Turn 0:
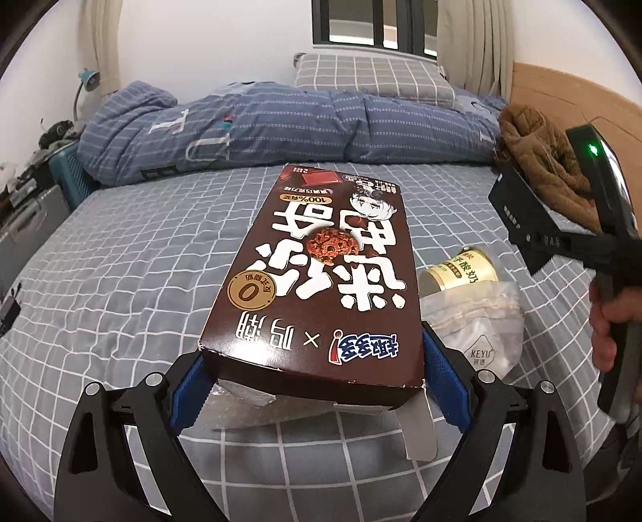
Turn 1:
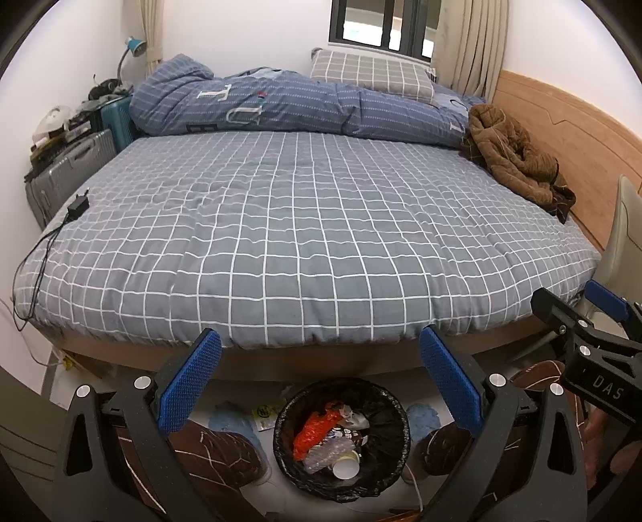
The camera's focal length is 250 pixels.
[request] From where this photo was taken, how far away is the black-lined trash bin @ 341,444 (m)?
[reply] 0.498 m
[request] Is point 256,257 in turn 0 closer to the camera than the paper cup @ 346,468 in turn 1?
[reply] yes
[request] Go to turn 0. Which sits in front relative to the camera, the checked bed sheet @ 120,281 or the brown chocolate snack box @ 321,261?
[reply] the brown chocolate snack box
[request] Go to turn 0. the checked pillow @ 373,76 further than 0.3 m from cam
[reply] yes
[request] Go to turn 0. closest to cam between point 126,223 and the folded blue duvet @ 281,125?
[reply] point 126,223
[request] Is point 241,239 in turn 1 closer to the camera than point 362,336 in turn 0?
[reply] no
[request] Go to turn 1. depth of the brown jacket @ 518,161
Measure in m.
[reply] 0.714 m
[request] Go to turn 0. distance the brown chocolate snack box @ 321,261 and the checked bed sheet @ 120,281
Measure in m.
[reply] 0.345 m
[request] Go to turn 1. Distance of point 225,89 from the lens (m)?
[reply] 0.785 m
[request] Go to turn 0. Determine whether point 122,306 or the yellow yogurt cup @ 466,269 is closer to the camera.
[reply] the yellow yogurt cup @ 466,269
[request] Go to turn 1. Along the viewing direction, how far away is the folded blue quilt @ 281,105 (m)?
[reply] 0.815 m
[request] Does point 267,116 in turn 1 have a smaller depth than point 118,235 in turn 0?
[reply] no
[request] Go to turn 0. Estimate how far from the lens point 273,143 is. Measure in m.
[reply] 0.619 m
